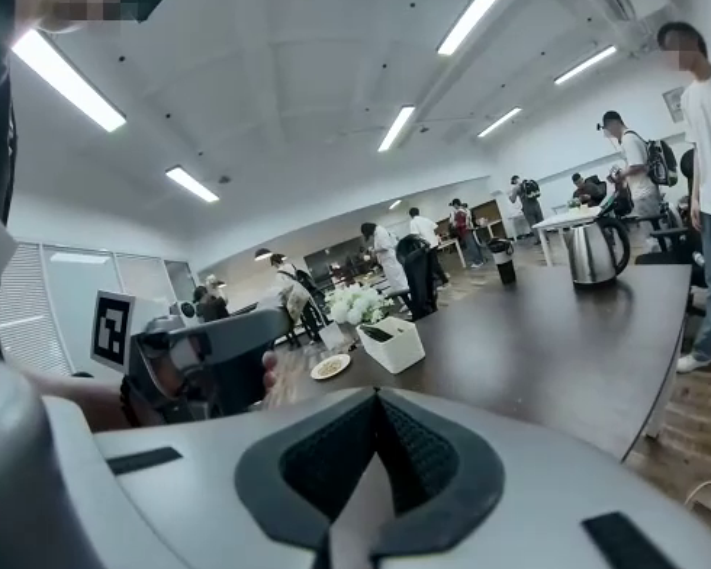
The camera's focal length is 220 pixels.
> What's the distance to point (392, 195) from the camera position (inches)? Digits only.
189.9
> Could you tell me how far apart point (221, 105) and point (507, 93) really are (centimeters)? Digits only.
523.2
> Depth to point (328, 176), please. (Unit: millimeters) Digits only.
4529
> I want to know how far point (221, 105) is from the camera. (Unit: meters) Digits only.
2.359
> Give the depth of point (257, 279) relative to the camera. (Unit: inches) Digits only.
195.9
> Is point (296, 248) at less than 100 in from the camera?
Nope
